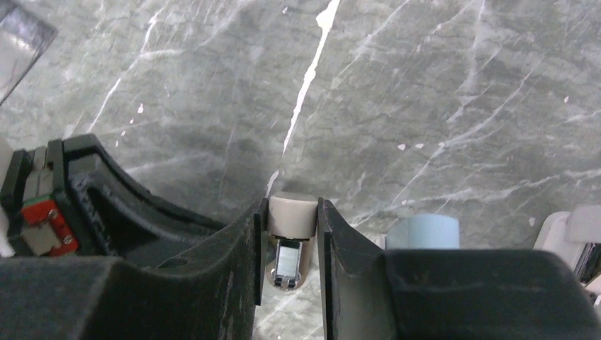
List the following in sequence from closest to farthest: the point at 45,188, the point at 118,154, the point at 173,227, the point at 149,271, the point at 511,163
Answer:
the point at 149,271
the point at 45,188
the point at 173,227
the point at 511,163
the point at 118,154

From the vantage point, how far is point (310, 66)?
0.627 feet

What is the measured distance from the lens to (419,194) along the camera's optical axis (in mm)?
195

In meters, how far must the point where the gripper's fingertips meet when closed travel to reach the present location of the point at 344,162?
0.061

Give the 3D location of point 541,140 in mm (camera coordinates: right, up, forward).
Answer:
(141, 17, 183)

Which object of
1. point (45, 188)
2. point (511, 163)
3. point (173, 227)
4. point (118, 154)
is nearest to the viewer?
point (45, 188)

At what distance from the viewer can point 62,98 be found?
211 mm

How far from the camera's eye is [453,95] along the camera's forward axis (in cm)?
18.5

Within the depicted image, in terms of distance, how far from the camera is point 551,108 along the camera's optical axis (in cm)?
18.0

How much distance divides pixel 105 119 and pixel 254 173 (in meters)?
0.110

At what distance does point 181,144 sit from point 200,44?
0.066 metres

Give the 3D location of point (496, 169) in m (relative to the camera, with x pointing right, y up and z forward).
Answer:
(0.117, -0.001, 0.188)

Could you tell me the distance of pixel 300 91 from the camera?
0.636 feet

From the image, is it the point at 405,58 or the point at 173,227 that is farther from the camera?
the point at 405,58

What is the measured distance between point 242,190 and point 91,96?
122 millimetres

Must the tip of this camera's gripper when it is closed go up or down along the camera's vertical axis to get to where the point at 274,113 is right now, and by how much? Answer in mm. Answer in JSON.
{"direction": "up", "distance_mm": 54}

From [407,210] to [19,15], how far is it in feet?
0.636

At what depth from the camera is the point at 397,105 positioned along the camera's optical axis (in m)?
0.189

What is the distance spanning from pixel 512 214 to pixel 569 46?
102mm

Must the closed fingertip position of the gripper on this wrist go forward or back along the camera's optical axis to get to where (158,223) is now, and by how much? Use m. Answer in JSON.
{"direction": "back", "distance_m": 0.021}

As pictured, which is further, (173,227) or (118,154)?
(118,154)

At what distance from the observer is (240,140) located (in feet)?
0.662

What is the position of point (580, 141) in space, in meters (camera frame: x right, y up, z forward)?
(0.164, 0.016, 0.181)

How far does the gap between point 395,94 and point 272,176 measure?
9.3 cm

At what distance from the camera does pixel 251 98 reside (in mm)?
197

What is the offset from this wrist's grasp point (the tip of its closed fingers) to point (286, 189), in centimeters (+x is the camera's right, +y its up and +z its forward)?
(-0.7, 0.5, 5.4)

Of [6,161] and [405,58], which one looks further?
[405,58]
